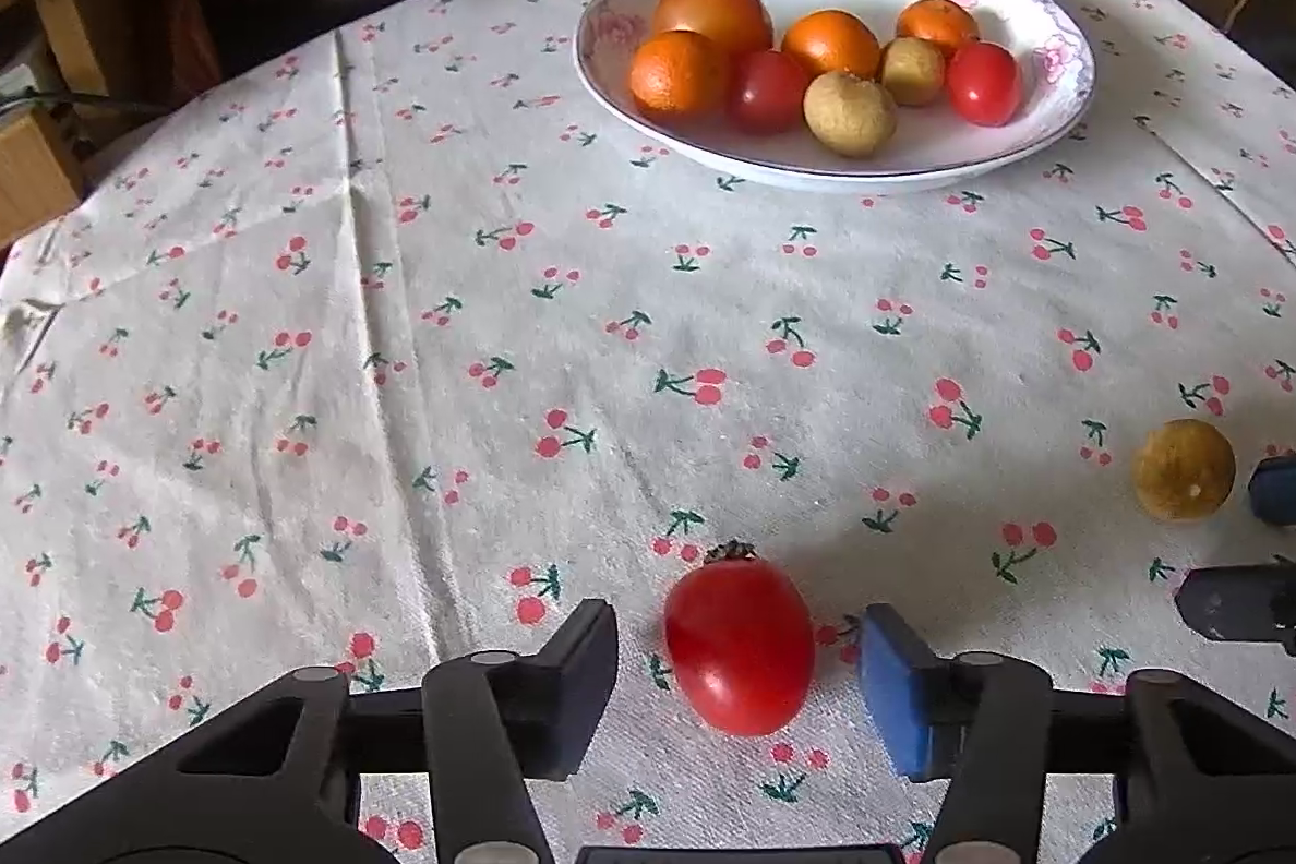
Relative to where the plate near column 1067, row 58 is, is the cherry tomato near column 740, row 644 farther from the lens or closer to it?
closer
Determine whether the plate near column 1067, row 58 must move left or right to become horizontally centred in the image.
left
Moving the cherry tomato near column 740, row 644 toward the plate near column 1067, row 58: up or down, as seen in the picture?
up
If you use the cherry tomato near column 740, row 644 as a reference, is the plate near column 1067, row 58 on the left or the right in the photo?
right
With the gripper fingers opening to 6 cm, is the cherry tomato near column 740, row 644 too wide to fit between them? Write 1 for yes and 0 for no.
0
